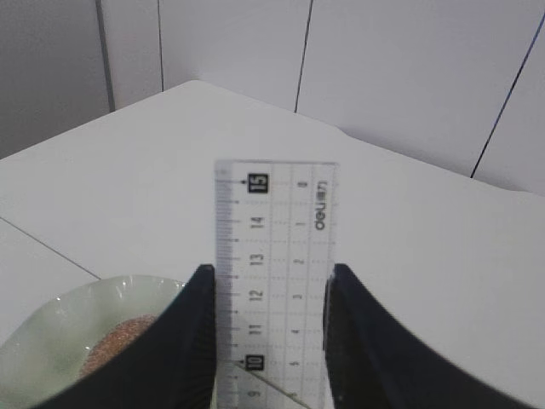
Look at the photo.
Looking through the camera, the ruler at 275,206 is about 4.5 inches away.
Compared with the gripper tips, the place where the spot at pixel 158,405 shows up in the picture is lower.
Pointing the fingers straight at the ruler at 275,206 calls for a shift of 0.1 inches to the right and 0.8 inches up.
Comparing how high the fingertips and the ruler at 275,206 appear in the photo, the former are lower.
